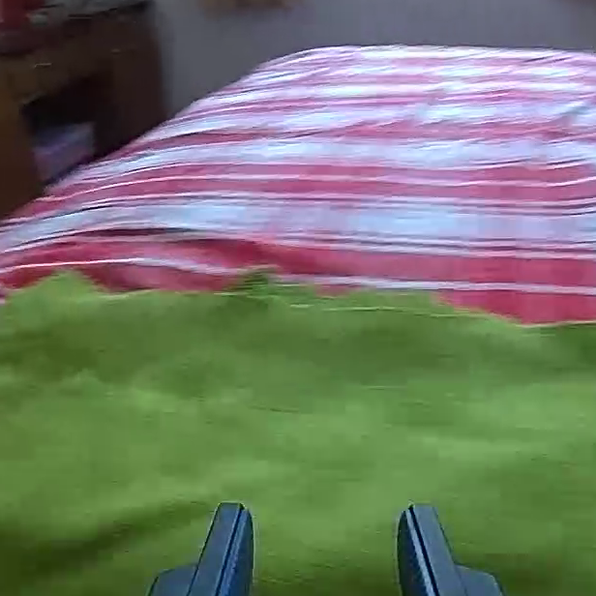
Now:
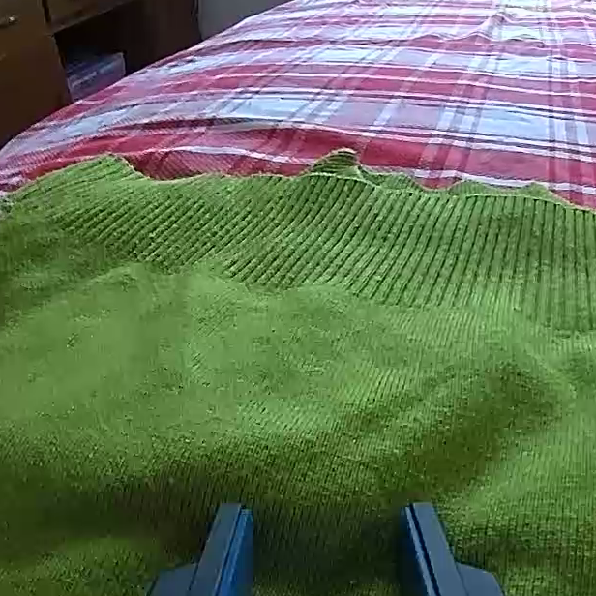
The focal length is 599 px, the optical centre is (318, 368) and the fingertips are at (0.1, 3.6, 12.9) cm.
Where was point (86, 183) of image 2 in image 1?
[45, 299]
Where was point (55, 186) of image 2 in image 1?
[19, 303]
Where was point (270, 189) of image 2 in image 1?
[198, 309]
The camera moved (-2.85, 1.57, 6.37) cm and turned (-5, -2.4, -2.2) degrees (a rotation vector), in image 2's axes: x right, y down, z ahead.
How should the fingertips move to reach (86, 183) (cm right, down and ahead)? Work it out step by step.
Match in image 1: (45, 299)
Lens distortion: too large to triangulate
Depth by eye ≈ 25.8 cm
Right of the camera ≈ -10.9 cm
Down from the camera ≈ -8.8 cm
From the fingertips = (right, down, depth) - fingertips = (-10.9, -8.8, 25.8) - (0.1, 3.6, 12.9) = (-11.0, -12.4, 12.9) cm
Between the fingers? no
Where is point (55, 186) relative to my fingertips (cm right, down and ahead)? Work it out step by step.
Match in image 1: (19, 303)
Lens distortion: too large to triangulate
Depth by eye ≈ 25.3 cm
Right of the camera ≈ -12.4 cm
Down from the camera ≈ -8.6 cm
From the fingertips = (right, down, depth) - fingertips = (-12.4, -8.6, 25.3) - (0.1, 3.6, 12.9) = (-12.5, -12.2, 12.4) cm
Between the fingers? no
